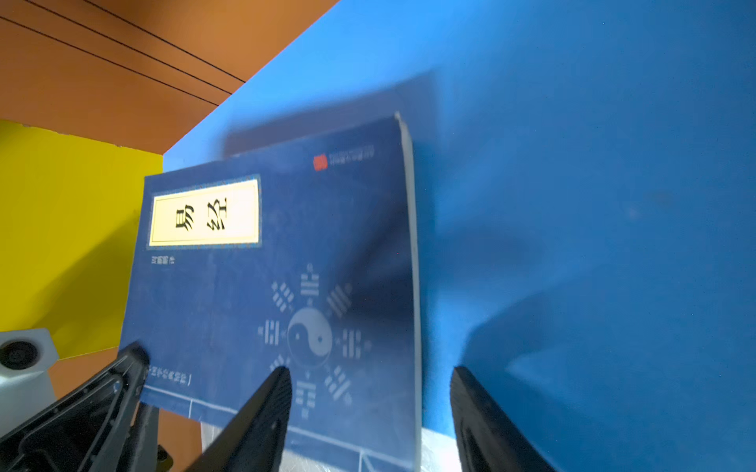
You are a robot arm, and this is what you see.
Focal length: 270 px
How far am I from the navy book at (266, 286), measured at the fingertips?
About 0.062 meters from the navy book at (266, 286).

